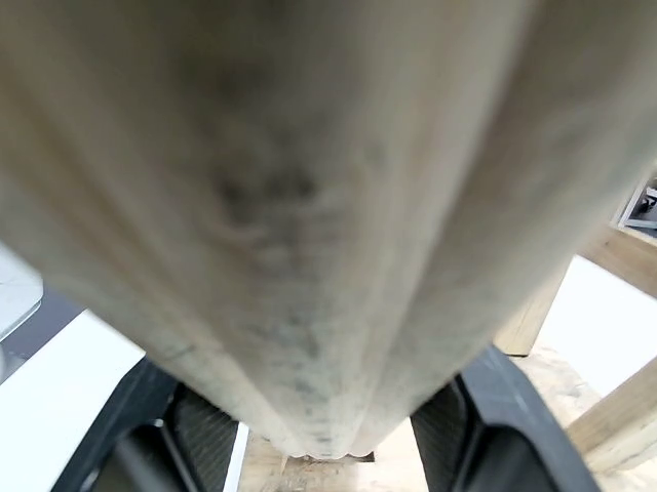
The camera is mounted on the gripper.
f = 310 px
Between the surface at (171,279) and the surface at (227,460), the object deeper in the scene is the surface at (227,460).
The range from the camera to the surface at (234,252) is 3.9 cm.
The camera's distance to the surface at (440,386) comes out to 6.5 cm.
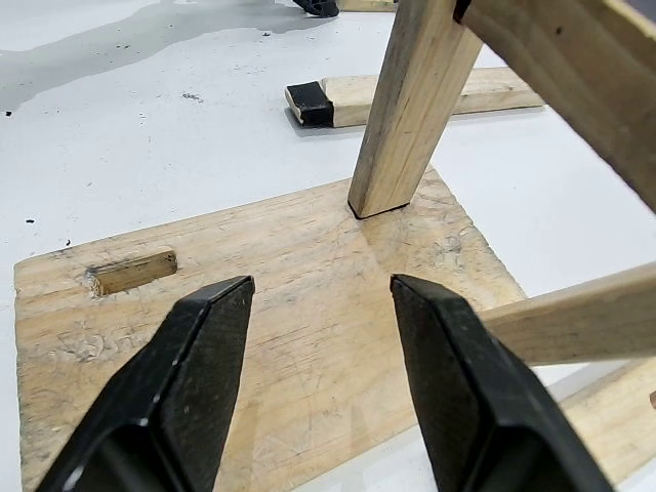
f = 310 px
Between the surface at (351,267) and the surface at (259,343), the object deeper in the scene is the surface at (351,267).
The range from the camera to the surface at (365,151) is 17.3 cm.
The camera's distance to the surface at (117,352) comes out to 13.5 cm.
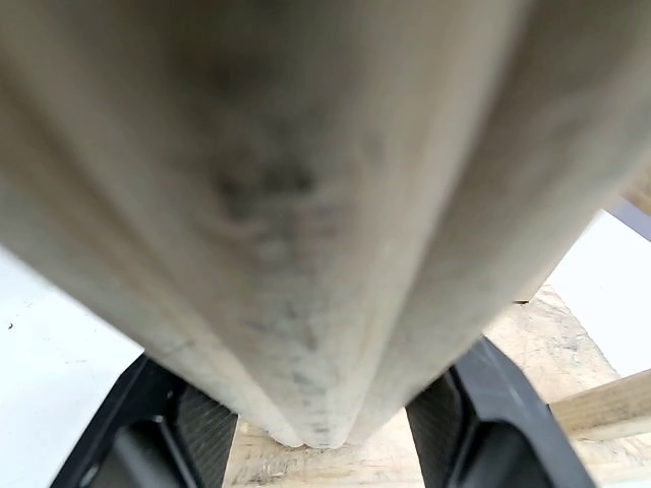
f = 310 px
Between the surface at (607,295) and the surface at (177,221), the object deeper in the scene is the surface at (607,295).
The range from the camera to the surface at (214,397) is 6.8 cm.
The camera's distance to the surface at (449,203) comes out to 4.0 cm.
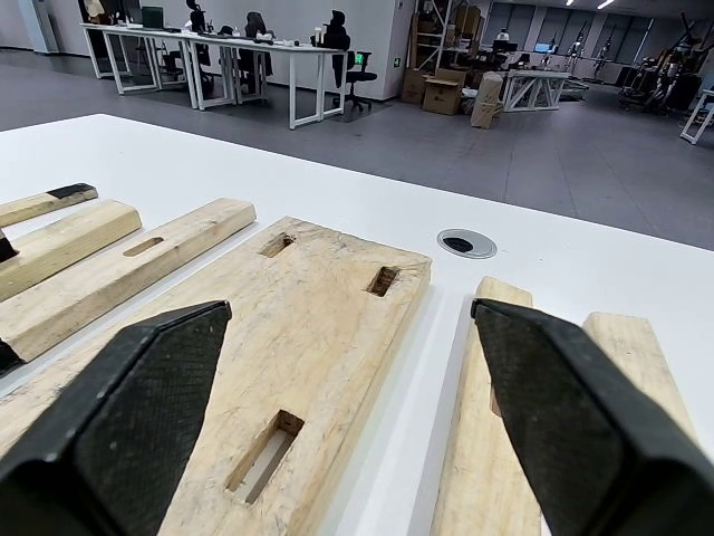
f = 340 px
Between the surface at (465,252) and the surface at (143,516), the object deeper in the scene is the surface at (465,252).
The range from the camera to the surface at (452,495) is 13.2 cm.
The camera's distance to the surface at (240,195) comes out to 39.2 cm.
